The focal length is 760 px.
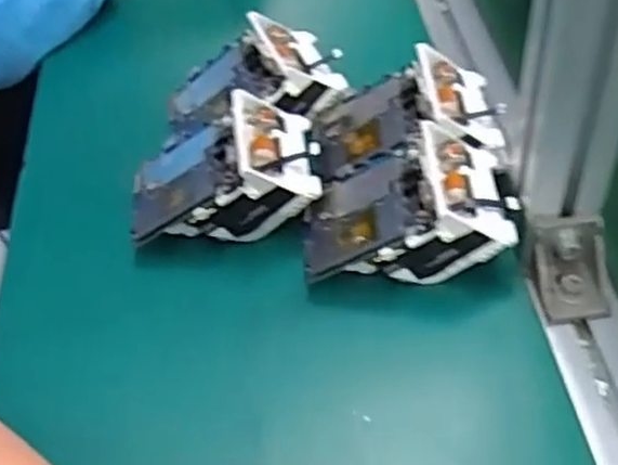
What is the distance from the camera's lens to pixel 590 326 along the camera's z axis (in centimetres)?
39.8

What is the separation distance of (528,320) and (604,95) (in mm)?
121

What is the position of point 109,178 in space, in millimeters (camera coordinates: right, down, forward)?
(-161, -44, 624)

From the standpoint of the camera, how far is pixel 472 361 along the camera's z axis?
0.388 meters

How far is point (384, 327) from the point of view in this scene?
1.347 feet

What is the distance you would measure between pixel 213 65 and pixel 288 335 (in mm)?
206

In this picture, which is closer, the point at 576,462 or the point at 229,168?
the point at 576,462

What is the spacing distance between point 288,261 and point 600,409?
0.187m

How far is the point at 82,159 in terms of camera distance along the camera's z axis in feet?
2.045

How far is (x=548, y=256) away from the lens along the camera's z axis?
0.403 metres

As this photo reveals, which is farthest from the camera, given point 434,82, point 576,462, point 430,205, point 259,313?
point 434,82

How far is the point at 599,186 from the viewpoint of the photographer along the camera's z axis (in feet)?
1.264

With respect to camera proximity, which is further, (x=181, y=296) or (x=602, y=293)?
(x=181, y=296)

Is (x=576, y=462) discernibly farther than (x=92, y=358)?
No

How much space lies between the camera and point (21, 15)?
591 mm

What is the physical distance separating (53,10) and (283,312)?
326 mm

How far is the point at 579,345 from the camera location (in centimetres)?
40.1

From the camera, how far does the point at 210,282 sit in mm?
455

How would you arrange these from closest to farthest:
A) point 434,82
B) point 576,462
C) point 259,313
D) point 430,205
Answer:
point 576,462
point 430,205
point 259,313
point 434,82

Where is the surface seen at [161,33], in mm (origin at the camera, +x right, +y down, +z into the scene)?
(-141, -192, 743)

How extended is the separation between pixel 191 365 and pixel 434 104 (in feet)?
0.692

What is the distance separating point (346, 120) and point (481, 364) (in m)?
0.187

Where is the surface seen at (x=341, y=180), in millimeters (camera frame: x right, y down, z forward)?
(19, -31, 451)
